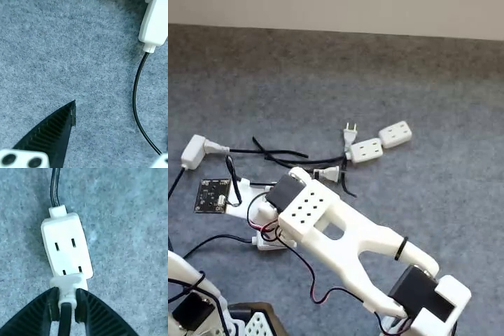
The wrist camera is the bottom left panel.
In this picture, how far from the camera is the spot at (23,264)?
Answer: The depth is 16.7 cm.
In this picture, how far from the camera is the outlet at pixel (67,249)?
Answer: The depth is 14.8 cm.
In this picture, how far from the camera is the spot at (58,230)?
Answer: The depth is 14.4 cm.
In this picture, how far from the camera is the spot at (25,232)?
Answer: The depth is 16.0 cm.
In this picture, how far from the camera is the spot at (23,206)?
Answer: The depth is 15.4 cm.
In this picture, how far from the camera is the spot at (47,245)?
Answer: The depth is 14.7 cm.
